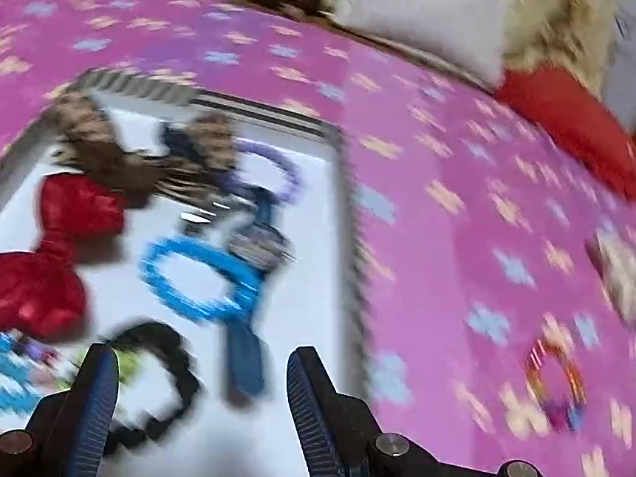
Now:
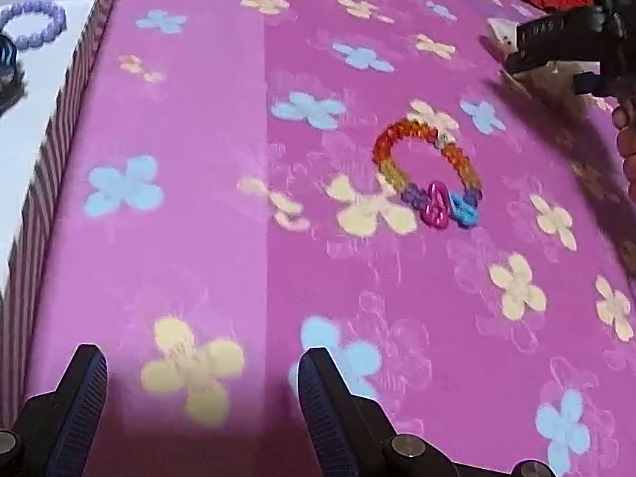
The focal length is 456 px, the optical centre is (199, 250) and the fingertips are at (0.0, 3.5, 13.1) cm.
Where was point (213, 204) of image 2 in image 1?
[442, 407]
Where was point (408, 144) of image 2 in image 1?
[545, 361]
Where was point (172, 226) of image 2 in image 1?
[419, 422]
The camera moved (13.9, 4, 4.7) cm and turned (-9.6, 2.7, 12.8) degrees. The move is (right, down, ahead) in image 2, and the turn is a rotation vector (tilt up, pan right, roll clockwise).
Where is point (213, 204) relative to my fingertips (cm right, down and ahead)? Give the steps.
Same point in image 1: (442, 407)
Lens distortion: too large to triangulate
Estimated depth ~ 20.3 cm
Right of the camera = (x - centre x) * depth / focal length = (213 - 199) * 20.3 / 456 = 0.6 cm
Down from the camera = (y - centre y) * depth / focal length = (204 - 250) * 20.3 / 456 = -2.0 cm
Offset = (right, down, depth) - fingertips = (0.6, -2.0, 20.3) - (0.0, 3.5, 13.1) = (0.6, -5.5, 7.2) cm
Would closing now pinch that exact spot? no
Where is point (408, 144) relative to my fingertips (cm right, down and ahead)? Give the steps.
Same point in image 1: (545, 361)
Lens distortion: too large to triangulate
Estimated depth ~ 24.0 cm
Right of the camera ~ 12.1 cm
Down from the camera ~ -6.2 cm
Offset = (right, down, depth) - fingertips = (12.1, -6.2, 24.0) - (0.0, 3.5, 13.1) = (12.1, -9.7, 10.9) cm
Would closing now pinch that exact spot? no
